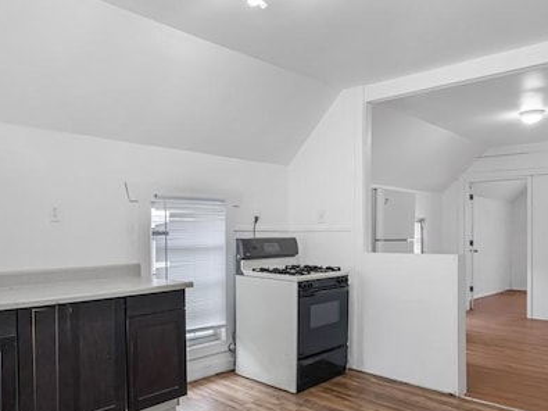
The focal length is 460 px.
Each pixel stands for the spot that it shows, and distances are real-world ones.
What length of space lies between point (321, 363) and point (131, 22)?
2.76m

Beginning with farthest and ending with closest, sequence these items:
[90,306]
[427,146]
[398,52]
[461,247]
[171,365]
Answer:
[461,247] → [427,146] → [398,52] → [171,365] → [90,306]

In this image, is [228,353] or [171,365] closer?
[171,365]

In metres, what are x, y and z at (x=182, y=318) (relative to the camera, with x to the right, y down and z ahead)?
(-0.59, 0.73, 2.87)

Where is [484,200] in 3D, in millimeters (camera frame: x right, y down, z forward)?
(3663, -52, 8650)

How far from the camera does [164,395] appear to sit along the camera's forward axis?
2706mm

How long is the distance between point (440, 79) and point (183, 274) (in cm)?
246

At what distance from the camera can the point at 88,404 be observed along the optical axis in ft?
7.58

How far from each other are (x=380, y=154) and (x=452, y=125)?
3.16 ft

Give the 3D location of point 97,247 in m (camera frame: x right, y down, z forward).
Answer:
(-1.22, 0.29, 3.04)

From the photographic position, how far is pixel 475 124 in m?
5.74

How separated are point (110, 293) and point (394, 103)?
3.41 metres

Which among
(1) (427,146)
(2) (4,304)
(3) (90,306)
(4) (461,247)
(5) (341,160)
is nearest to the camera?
(2) (4,304)

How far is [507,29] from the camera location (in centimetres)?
308

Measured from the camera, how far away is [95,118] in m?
2.97

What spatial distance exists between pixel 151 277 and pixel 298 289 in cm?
109

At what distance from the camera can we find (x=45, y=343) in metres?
2.14

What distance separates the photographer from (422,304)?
12.1ft

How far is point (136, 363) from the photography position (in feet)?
8.43

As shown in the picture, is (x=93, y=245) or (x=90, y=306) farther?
(x=93, y=245)

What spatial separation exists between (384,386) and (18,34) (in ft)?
11.2

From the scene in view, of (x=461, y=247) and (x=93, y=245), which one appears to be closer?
(x=93, y=245)

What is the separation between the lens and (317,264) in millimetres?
4333
